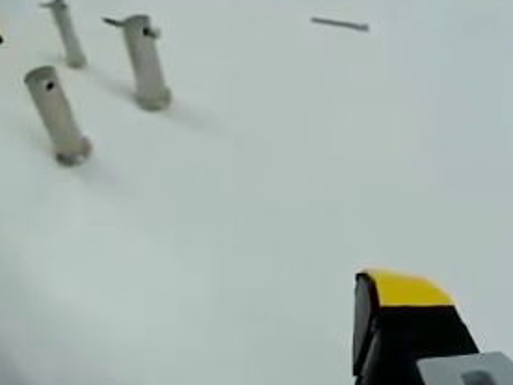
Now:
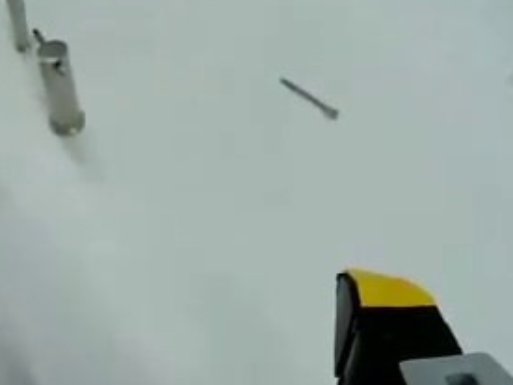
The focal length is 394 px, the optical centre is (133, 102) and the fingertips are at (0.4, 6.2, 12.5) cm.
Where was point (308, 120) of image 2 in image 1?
[348, 38]
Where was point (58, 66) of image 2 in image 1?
[146, 32]
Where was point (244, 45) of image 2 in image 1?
[267, 7]
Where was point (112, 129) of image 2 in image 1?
[199, 93]
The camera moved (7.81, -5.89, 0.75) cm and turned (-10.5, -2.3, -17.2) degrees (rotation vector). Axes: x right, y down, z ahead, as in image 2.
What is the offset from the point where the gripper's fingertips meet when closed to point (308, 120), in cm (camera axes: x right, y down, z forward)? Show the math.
Same point in image 1: (348, 38)
Lens distortion: too large to triangulate
Depth ≈ 26.3 cm
Right of the camera ≈ 12.5 cm
Down from the camera ≈ 1.3 cm
Offset = (right, down, depth) - fingertips = (12.5, 1.3, 26.3) - (0.4, 6.2, 12.5) = (12.1, -4.9, 13.8) cm
Between the fingers? no
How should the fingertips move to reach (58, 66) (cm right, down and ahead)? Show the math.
Same point in image 1: (146, 32)
Lens distortion: small
With the camera's turn undone = (146, 32) rotated by (10.5, 2.3, 17.2) degrees = (195, -35)
Disparity in x = 195 - 58 = 137 px
Pixels from centre = 195 - 133 = 62 px
Depth = (focal length × move right - pixels from centre × move ahead) / disparity = (394 × 7.81 - 62 × 0.75) / 137 = (3077.14 - 46.5) / 137 = 3030.64 / 137 = 22.1 cm
Right of the camera = (x - centre x) × depth / focal length = (58 - 133) × 22.1 / 394 = -4.2 cm
Down from the camera = (y - centre y) × depth / focal length = (66 - 102) × 22.1 / 394 = -2.0 cm
Offset = (right, down, depth) - fingertips = (-4.2, -2.0, 22.1) - (0.4, 6.2, 12.5) = (-4.6, -8.2, 9.6) cm
Between the fingers? no
